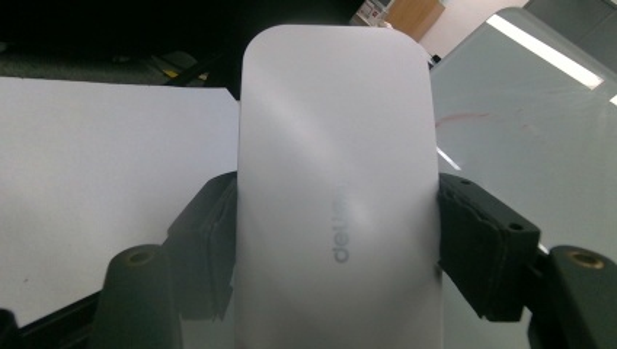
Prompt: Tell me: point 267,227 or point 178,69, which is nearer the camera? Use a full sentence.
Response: Of point 267,227 and point 178,69, the lower depth value goes to point 267,227.

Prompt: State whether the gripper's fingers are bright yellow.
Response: No, they're dark.

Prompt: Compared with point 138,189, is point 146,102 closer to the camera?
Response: No.

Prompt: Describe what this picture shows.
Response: A gripper with two dark fingers holds a smooth, pale, round-cornered object above a white surface, with a glossy, reflective panel to the right.

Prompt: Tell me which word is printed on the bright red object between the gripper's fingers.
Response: The object between the fingers is white or light grey, not red, and the word on it reads "deli".

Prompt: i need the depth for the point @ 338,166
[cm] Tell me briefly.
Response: The point @ 338,166 sits 8.9 cm from the camera.

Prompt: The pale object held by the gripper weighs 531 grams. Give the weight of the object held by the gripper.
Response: 531 grams

